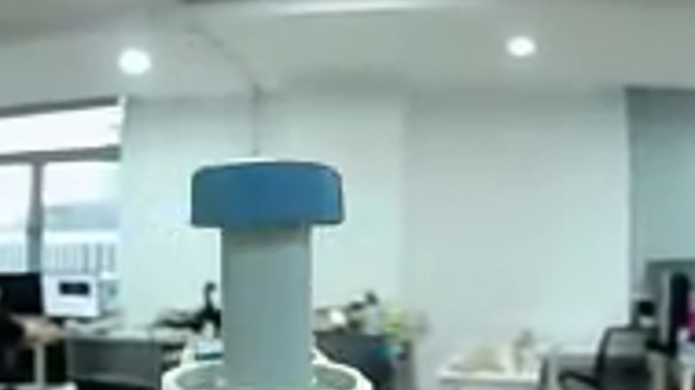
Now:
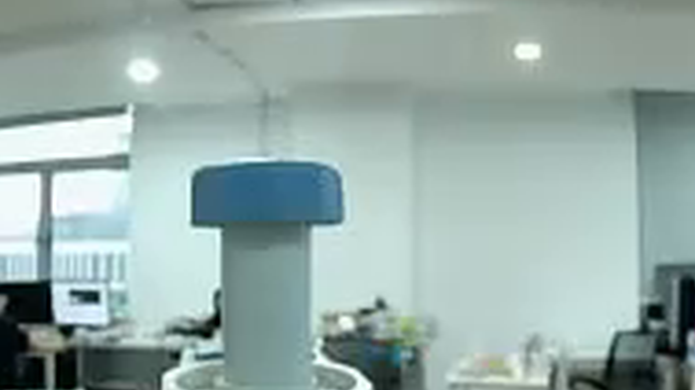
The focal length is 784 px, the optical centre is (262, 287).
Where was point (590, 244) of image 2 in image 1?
[580, 240]
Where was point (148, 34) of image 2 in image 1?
[141, 27]
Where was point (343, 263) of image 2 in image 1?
[335, 257]
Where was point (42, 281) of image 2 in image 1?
[32, 272]
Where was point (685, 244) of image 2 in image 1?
[677, 241]
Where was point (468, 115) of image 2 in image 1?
[461, 110]
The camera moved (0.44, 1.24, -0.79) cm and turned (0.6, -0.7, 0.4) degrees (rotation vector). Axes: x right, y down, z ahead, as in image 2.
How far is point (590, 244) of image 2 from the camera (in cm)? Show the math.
Match in image 1: (580, 240)
Lens distortion: too large to triangulate
Depth by eye ≈ 499.5 cm
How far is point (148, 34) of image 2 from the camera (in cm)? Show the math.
Match in image 1: (141, 27)
Lens distortion: too large to triangulate
Depth by eye ≈ 407.9 cm
